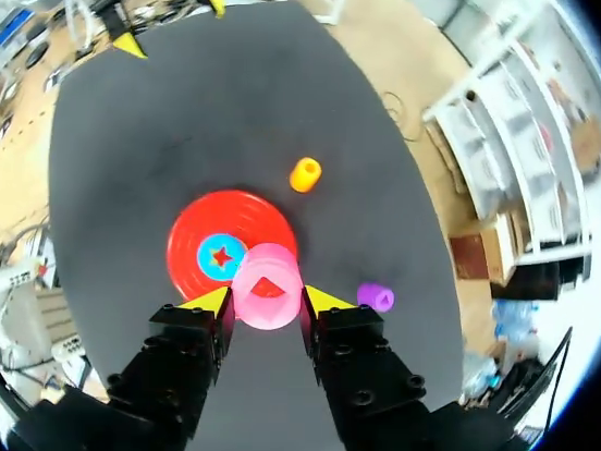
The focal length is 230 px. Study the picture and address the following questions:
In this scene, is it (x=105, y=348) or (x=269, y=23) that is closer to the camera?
(x=105, y=348)

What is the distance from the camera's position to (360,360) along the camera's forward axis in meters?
0.068

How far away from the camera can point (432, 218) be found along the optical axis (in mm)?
367

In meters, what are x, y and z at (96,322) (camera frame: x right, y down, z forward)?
(-0.322, 0.172, 0.238)

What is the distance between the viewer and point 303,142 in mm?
334

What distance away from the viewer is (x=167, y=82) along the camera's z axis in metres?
0.298

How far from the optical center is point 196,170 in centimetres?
29.8

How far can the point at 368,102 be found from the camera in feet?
1.204

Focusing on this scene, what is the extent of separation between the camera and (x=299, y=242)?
31.8 centimetres

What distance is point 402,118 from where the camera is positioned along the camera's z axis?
4.142 feet

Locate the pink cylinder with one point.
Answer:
(268, 283)

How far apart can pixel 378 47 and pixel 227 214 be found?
1866mm

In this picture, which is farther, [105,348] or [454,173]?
[454,173]

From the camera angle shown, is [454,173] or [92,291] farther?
[454,173]

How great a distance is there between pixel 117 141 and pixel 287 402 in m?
0.512

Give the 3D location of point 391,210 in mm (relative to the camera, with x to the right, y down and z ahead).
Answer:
(147, -21, 351)

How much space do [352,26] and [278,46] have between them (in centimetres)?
165.0

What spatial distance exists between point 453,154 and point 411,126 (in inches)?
15.40
